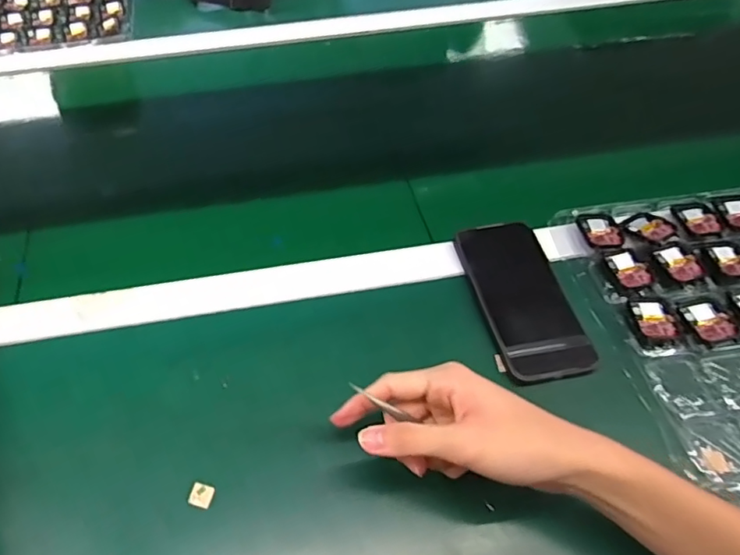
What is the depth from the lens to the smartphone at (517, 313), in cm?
50.0
